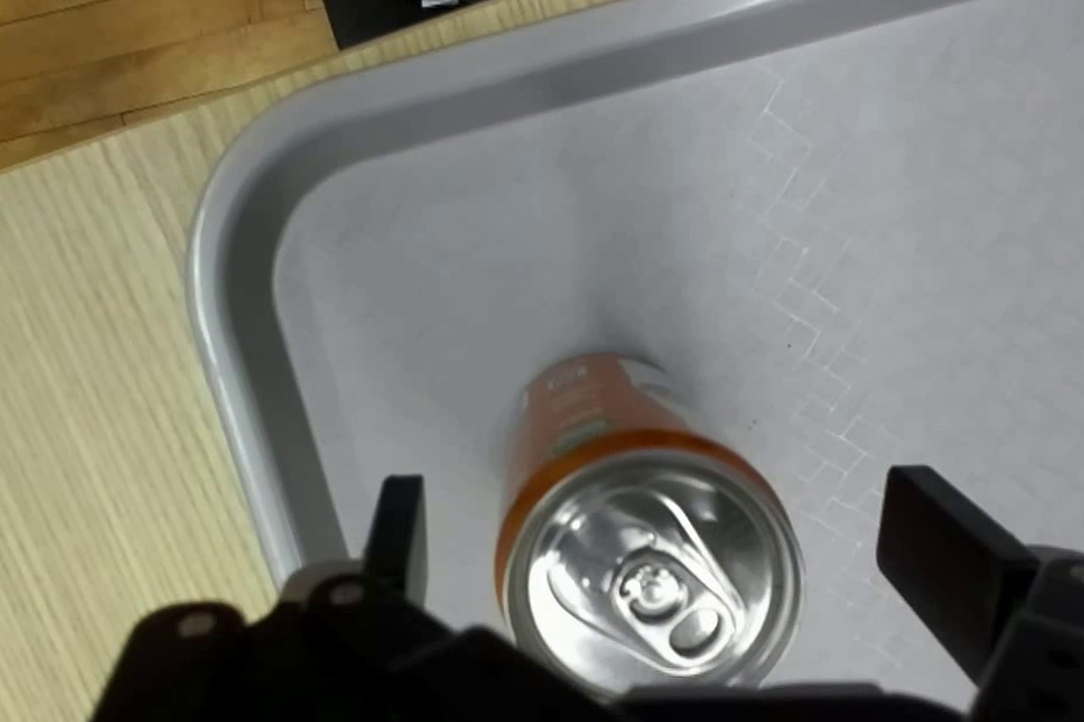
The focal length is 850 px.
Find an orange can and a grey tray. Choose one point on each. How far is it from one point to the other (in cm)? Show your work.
Orange can: pixel (650, 555), depth ≈ 15.1 cm
Grey tray: pixel (882, 222), depth ≈ 23.7 cm
Gap across the image ≈ 11.2 cm
Depth gap = 23.7 − 15.1 = 8.6 cm
Distance = √(gap across the image² + depth gap²) = √(11.2² + 8.6²) = 14.1 cm
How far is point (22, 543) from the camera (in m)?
0.27
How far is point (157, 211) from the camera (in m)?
0.24
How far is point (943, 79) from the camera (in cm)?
22.8
